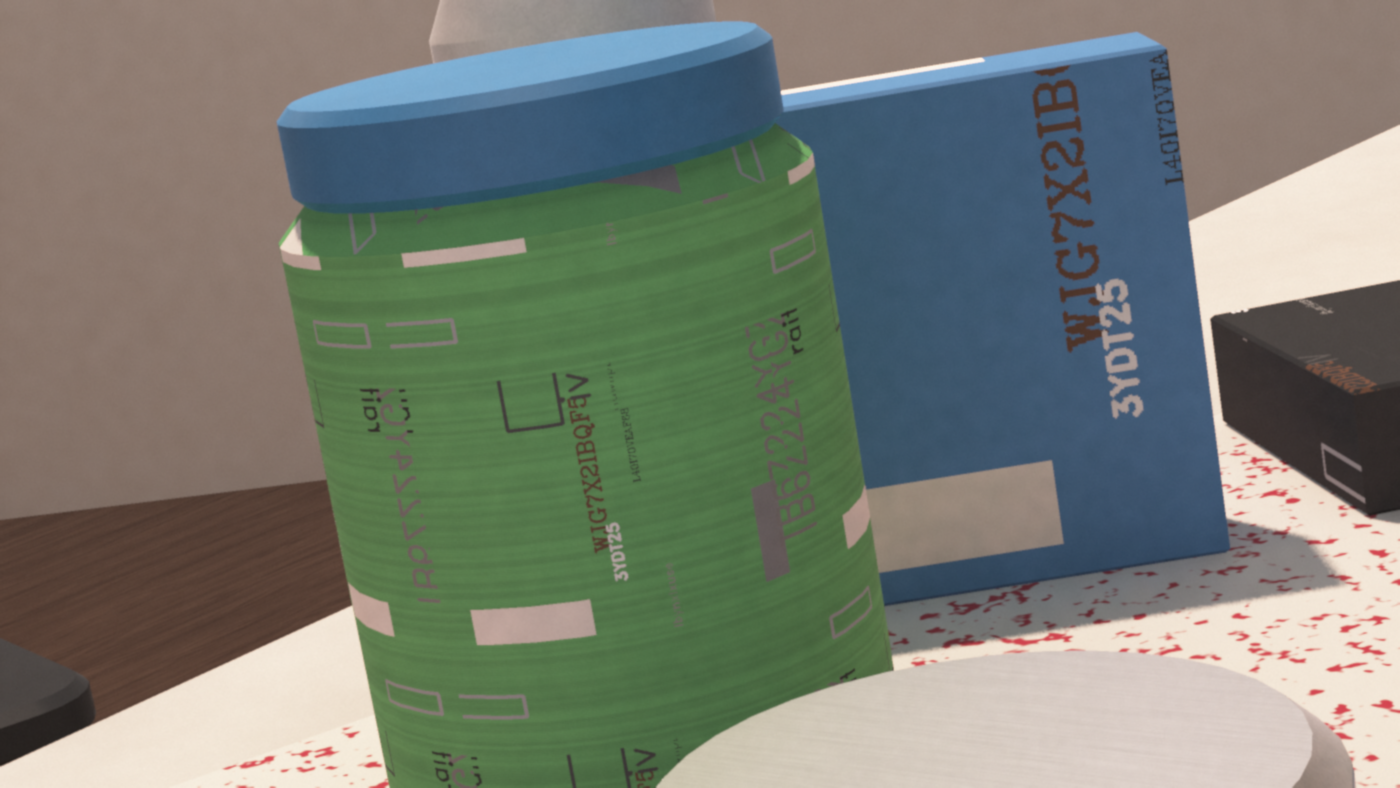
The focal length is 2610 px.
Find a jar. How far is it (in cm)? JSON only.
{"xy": [579, 404], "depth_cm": 36.3}
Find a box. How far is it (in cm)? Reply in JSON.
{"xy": [1018, 315], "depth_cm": 46.9}
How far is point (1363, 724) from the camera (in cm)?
38.8
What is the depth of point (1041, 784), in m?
0.293
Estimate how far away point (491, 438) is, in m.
0.365
